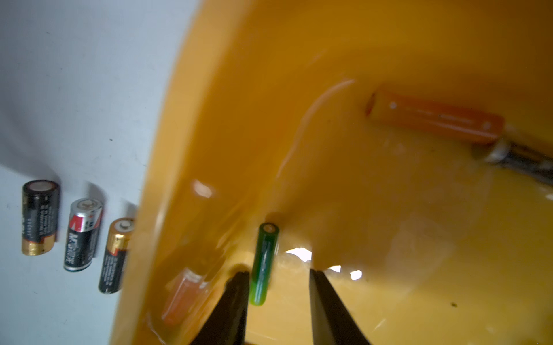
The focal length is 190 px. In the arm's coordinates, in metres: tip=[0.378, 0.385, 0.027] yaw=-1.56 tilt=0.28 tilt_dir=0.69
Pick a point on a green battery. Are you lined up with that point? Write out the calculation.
Green battery: pixel (264, 263)
Where the gripper would land: (281, 263)
Error right in the picture ≈ -0.007 m
Error up in the picture ≈ 0.005 m
Picture right, in the arm's axes = (cos(yaw), sin(yaw)) = (cos(-1.56), sin(-1.56)) = (0.011, -1.000)
Picture up, in the arm's axes = (-sin(yaw), cos(yaw)) = (1.000, 0.011)
Move = error right * picture right + error up * picture up = -0.007 * (0.011, -1.000) + 0.005 * (1.000, 0.011) = (0.005, 0.007) m
Target = tip + move = (0.378, 0.385) + (0.005, 0.007) = (0.383, 0.392) m
Distance to move = sqrt(0.005^2 + 0.007^2) = 0.009 m
Lined up (within 0.02 m)? 0.009 < 0.02, so yes
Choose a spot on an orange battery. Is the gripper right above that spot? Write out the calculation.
Orange battery: pixel (433, 120)
Where the gripper would land: (281, 263)
Error right in the picture ≈ 0.059 m
Error up in the picture ≈ 0.071 m
Picture right, in the arm's axes = (cos(yaw), sin(yaw)) = (cos(-1.56), sin(-1.56)) = (0.011, -1.000)
Picture up, in the arm's axes = (-sin(yaw), cos(yaw)) = (1.000, 0.011)
Move = error right * picture right + error up * picture up = 0.059 * (0.011, -1.000) + 0.071 * (1.000, 0.011) = (0.072, -0.058) m
Target = tip + move = (0.378, 0.385) + (0.072, -0.058) = (0.450, 0.327) m
Distance to move = sqrt(0.072^2 + (-0.058)^2) = 0.092 m
Lined up (within 0.02 m)? 0.092 >= 0.02, so no
